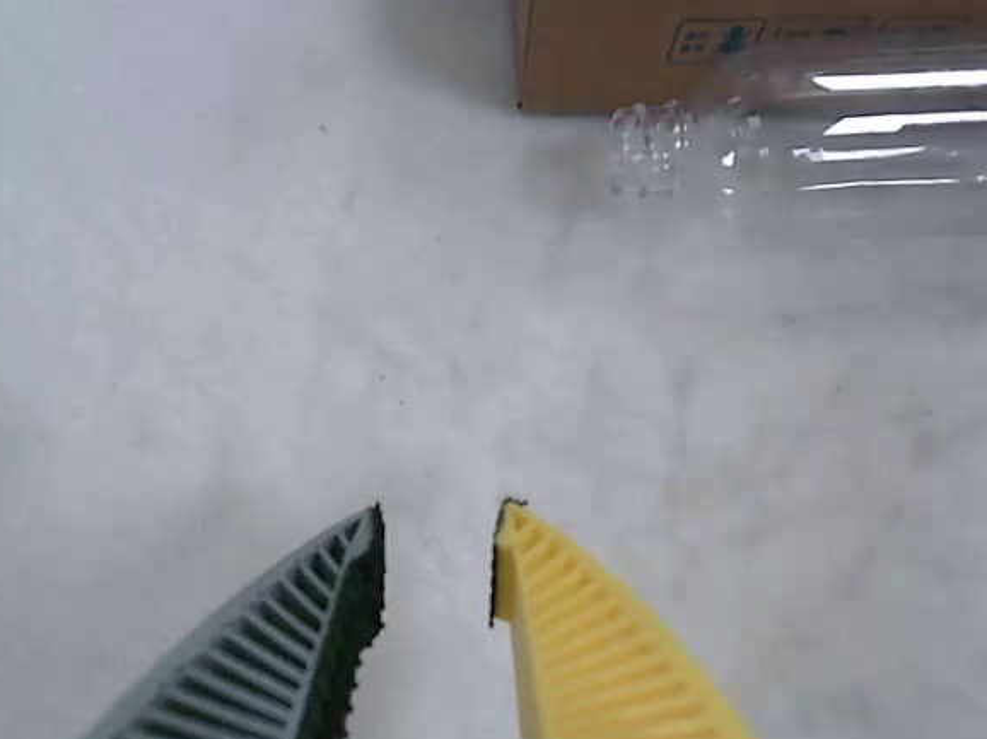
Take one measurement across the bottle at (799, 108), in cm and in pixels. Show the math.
Physical size ≈ 4.1 cm
Edges: (797, 217), (801, 45)
Apparent size = √((801 - 797)² + (217 - 45)²) = 172 px
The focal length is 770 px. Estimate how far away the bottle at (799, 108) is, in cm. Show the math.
Distance = focal length · physical size / apparent size = 770 · 4.1 / 172 = 18.4 cm
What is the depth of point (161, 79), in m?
0.21
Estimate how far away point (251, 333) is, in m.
0.18
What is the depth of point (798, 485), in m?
0.17
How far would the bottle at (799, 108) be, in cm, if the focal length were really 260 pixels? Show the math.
Distance = focal length · physical size / apparent size = 260 · 4.1 / 172 = 6.2 cm
